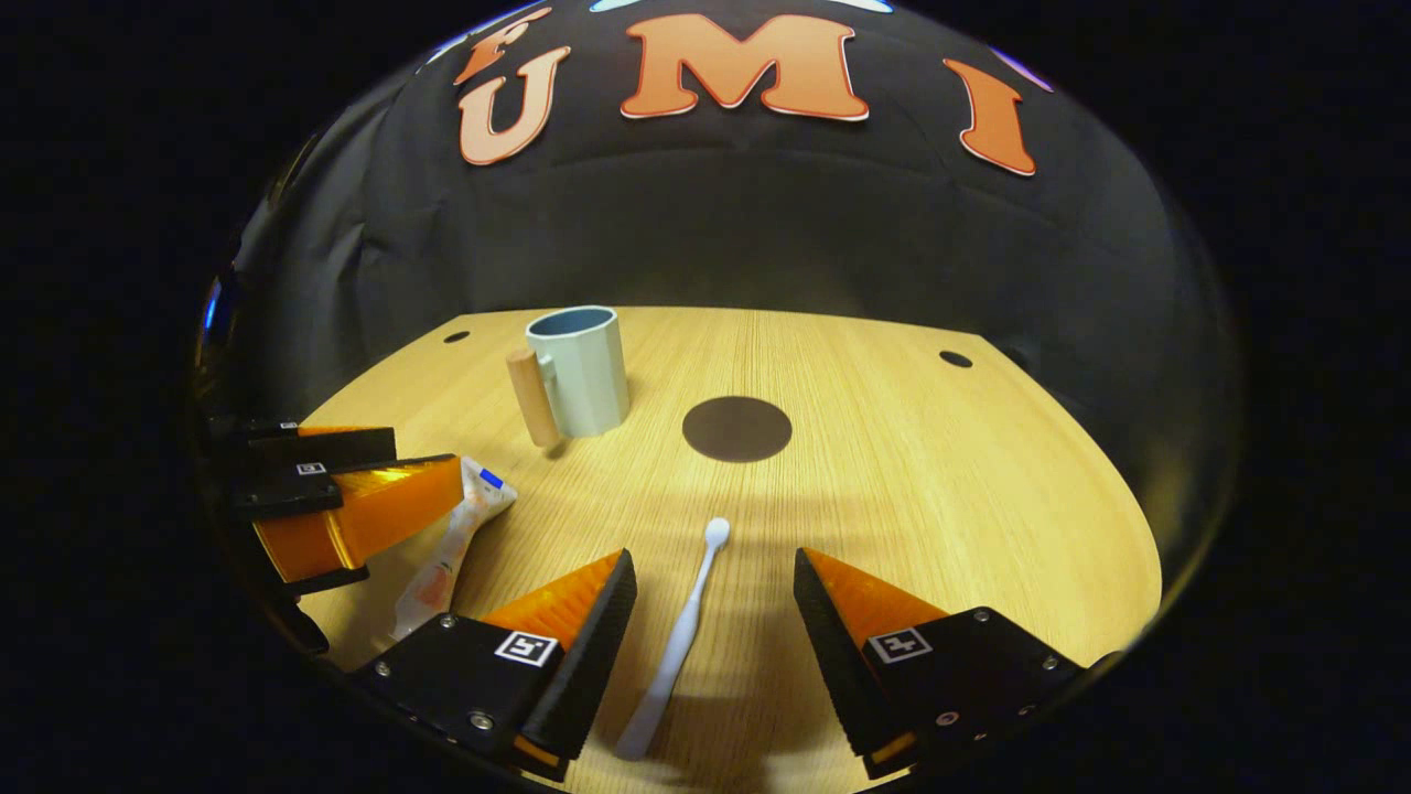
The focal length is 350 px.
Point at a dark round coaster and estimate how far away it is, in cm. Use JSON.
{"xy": [736, 429], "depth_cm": 26.2}
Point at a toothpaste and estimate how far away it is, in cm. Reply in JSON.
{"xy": [450, 546], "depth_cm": 13.1}
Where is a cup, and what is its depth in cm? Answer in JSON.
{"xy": [582, 369], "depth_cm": 22.7}
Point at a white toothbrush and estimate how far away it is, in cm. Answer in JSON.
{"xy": [676, 644], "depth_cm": 12.1}
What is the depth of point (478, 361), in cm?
40.9
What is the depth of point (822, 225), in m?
0.42
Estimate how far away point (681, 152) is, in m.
0.38
